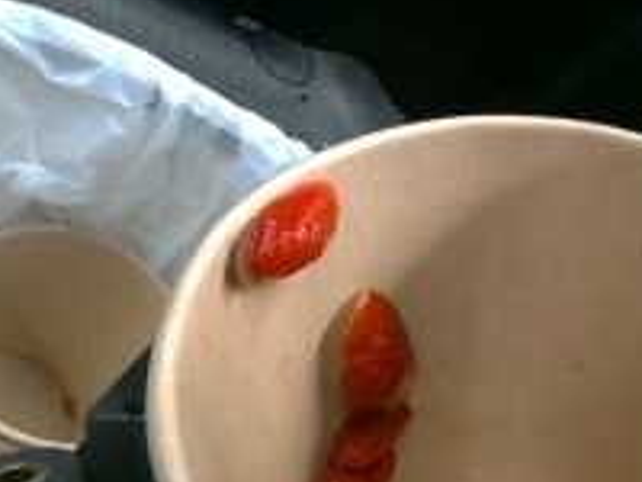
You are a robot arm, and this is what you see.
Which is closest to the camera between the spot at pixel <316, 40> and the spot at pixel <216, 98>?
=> spot at pixel <216, 98>
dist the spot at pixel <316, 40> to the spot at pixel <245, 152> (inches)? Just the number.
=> 60.3
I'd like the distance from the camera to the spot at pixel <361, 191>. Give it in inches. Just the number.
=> 3.7
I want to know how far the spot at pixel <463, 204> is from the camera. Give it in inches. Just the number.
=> 4.0
